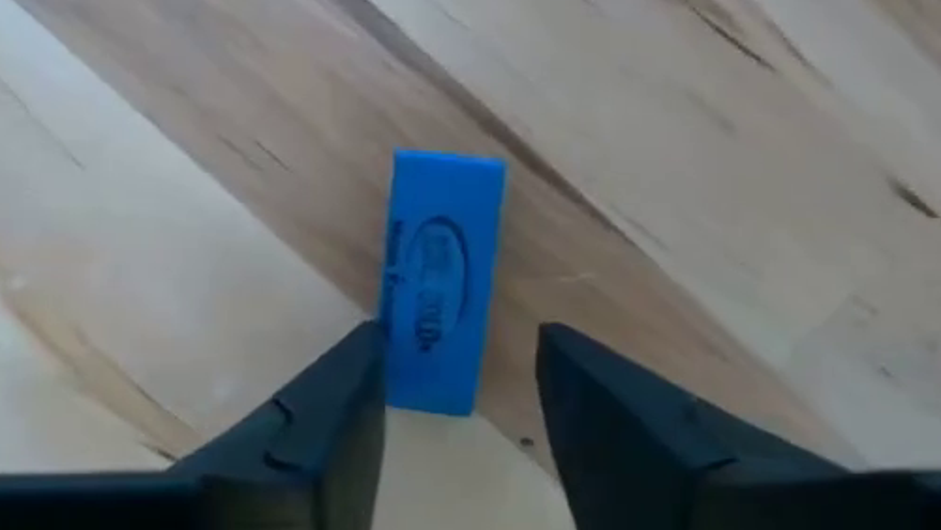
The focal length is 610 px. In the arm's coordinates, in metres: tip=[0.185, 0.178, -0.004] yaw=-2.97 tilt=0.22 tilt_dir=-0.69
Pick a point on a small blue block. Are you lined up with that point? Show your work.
Small blue block: pixel (447, 187)
Going straight down, the gripper lands at: (471, 345)
Error right in the picture ≈ -0.004 m
Error up in the picture ≈ 0.028 m
Picture right, in the arm's axes = (cos(yaw), sin(yaw)) = (cos(-2.97), sin(-2.97)) = (-0.985, -0.171)
Picture up, in the arm's axes = (-sin(yaw), cos(yaw)) = (0.171, -0.985)
Move = error right × picture right + error up × picture up = -0.004 × (-0.985, -0.171) + 0.028 × (0.171, -0.985) = (0.009, -0.027) m
Target = tip + move = (0.185, 0.178) + (0.009, -0.027) = (0.194, 0.151) m
Length of the move = √(0.009² + (-0.027)²) = 0.028 m
Lined up (within 0.02 m)? 0.028 ≥ 0.02, so no
